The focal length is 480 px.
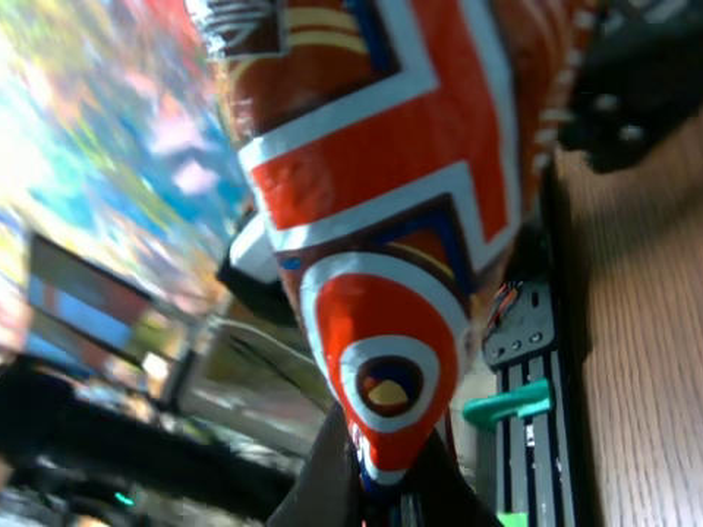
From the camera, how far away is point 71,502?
969mm

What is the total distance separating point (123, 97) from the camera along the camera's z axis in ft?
3.634

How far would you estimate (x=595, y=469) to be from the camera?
0.302m

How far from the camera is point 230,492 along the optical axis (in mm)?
204

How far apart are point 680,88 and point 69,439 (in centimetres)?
27.1

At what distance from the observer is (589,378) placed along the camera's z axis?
337 mm

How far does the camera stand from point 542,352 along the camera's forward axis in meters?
0.357

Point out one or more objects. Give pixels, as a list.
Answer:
- packet (385, 220)

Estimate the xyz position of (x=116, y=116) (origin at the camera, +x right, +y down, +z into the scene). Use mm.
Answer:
(-568, -357, 1160)

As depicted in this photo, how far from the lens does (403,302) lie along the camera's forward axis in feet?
0.208

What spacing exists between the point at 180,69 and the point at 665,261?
0.993 meters

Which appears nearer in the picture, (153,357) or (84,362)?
(153,357)

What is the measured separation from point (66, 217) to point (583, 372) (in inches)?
63.47

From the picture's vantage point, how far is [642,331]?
321 millimetres

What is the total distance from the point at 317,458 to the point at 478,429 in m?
0.349

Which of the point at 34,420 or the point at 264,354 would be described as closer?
the point at 34,420

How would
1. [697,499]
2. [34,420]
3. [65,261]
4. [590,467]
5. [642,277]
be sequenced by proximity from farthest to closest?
[65,261] > [642,277] > [590,467] > [697,499] > [34,420]

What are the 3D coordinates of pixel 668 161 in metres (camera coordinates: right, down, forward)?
(0.255, -0.082, 0.371)
